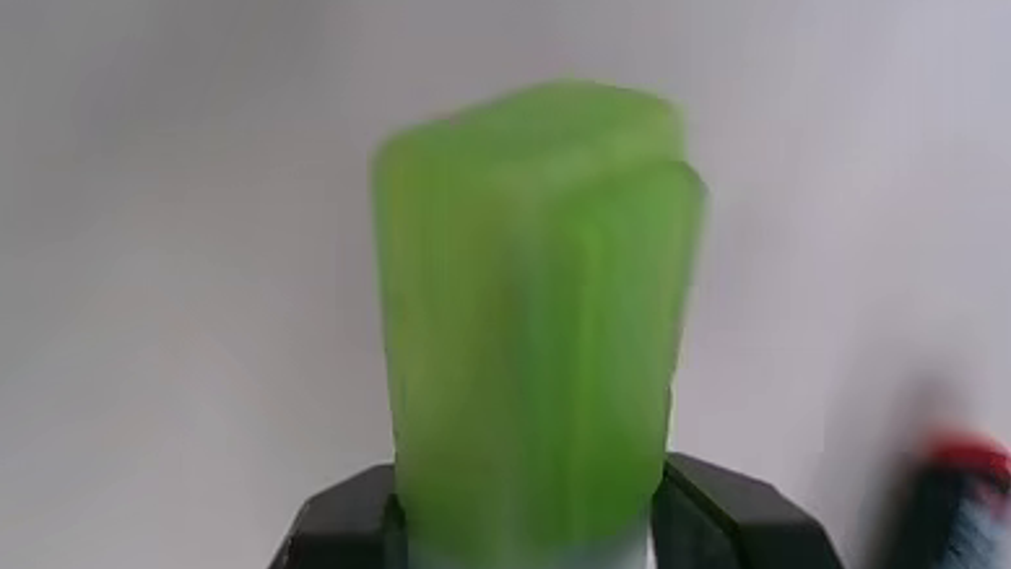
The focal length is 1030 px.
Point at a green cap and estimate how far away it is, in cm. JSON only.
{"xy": [539, 209], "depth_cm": 7.0}
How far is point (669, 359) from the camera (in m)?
0.086
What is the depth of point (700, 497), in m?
0.079
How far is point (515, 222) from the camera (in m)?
0.070
